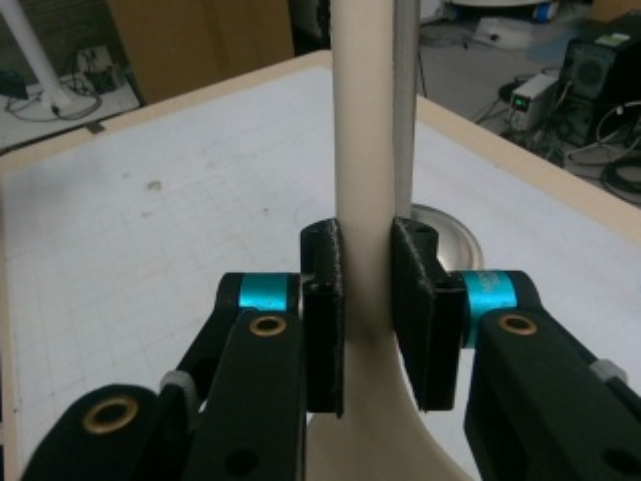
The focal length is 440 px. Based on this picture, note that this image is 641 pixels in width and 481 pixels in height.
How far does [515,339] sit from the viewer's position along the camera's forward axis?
64 mm

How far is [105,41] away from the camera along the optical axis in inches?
92.20

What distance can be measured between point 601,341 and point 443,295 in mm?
311

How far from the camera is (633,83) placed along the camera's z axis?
4.812 ft

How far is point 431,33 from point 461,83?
682mm

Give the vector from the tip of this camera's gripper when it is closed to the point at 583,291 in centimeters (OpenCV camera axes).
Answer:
(20.5, 3.3, 23.8)

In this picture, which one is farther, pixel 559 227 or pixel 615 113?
pixel 615 113

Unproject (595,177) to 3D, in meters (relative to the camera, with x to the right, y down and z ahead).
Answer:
(0.920, -0.211, 1.443)

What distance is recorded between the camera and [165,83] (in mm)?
1995

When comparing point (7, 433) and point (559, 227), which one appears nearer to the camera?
point (7, 433)

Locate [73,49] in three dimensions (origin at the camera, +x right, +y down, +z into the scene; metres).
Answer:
(-1.313, -1.016, 2.290)

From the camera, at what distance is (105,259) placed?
437 mm

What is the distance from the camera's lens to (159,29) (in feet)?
6.068

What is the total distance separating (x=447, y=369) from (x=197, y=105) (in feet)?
2.338

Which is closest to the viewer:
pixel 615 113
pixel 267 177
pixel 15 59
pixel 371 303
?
pixel 371 303

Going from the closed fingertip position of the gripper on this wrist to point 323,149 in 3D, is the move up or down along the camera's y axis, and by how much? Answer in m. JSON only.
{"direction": "up", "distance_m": 0.123}

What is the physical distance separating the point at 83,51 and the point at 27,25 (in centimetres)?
38.1

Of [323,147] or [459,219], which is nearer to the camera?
[459,219]

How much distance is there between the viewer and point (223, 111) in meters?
0.656

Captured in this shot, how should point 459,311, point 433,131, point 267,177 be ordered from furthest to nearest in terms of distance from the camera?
point 433,131 → point 267,177 → point 459,311

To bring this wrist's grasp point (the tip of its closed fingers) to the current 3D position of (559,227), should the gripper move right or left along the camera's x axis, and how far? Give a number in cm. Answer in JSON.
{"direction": "right", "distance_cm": 21.5}

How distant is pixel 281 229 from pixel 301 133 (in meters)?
0.192

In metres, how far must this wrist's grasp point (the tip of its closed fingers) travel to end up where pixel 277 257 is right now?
0.307

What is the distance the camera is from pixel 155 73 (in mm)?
1953

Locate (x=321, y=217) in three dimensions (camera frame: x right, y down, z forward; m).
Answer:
(0.001, -0.024, 0.452)

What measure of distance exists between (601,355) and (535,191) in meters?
0.192

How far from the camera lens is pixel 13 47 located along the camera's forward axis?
232.3cm
